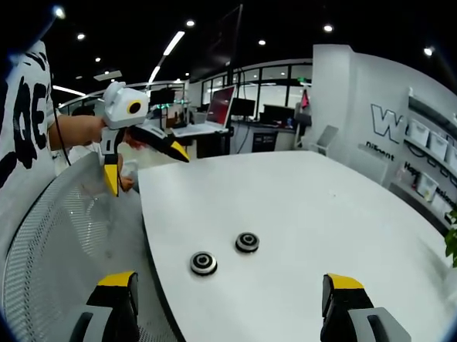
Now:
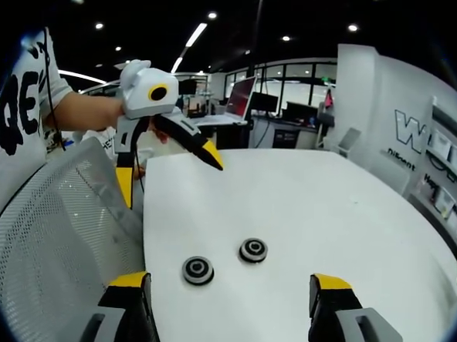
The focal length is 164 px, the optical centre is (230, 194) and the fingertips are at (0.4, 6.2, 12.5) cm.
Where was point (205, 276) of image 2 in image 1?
[210, 267]
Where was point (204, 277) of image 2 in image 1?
[209, 268]
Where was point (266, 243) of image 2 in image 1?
[258, 235]
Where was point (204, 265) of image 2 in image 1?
[209, 258]
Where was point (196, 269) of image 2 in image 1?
[202, 262]
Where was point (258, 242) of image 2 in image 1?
[251, 235]
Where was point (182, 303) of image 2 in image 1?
[193, 293]
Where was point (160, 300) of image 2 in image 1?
[172, 292]
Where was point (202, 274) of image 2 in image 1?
[207, 266]
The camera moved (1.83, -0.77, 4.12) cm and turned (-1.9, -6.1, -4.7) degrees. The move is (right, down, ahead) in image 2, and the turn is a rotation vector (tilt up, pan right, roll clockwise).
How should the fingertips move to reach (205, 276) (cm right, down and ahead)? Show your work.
Same point in image 1: (210, 267)
Lens distortion: small
Without the rotation = (210, 267) rotated by (1.9, 6.1, 4.7) degrees = (222, 259)
Shift in x = 222 - 205 = 17 px
Pixels from centre = 222 - 230 = -8 px
Depth = (focal length * move right - pixels from centre * move ahead) / shift = (164 * 1.83 - (-8) * 4.12) / 17 = (300.12 - (-32.96)) / 17 = 333.08 / 17 = 19.6 cm
Right of the camera ≈ -3.3 cm
Down from the camera ≈ 10.9 cm
From the fingertips = (right, down, depth) - fingertips = (-3.3, 10.9, 19.6) - (0.4, 6.2, 12.5) = (-3.7, 4.7, 7.1) cm
Between the fingers? no
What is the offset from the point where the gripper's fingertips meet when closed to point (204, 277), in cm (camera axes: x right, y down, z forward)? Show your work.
Same point in image 1: (209, 268)
Lens distortion: too large to triangulate
Estimated depth ≈ 19.2 cm
Right of the camera ≈ -3.4 cm
Down from the camera ≈ 10.7 cm
From the fingertips = (right, down, depth) - fingertips = (-3.4, 10.7, 19.2) - (0.4, 6.2, 12.5) = (-3.8, 4.5, 6.7) cm
Between the fingers? no
